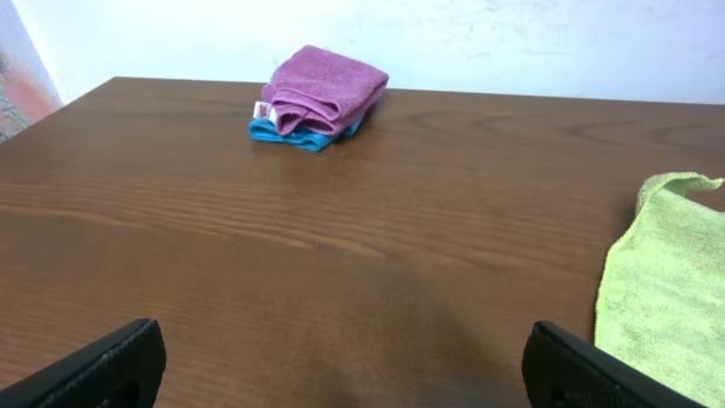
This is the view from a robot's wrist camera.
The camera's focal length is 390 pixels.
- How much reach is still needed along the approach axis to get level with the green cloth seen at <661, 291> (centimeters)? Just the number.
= 16.0
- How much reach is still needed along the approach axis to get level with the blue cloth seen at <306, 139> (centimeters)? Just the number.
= 37.6
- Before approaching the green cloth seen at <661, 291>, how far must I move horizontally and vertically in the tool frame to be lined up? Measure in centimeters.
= right by 23.9; down by 11.4
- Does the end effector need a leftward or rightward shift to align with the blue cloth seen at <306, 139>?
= left
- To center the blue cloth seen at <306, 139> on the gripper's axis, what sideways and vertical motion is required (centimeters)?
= left by 4.0; down by 6.6
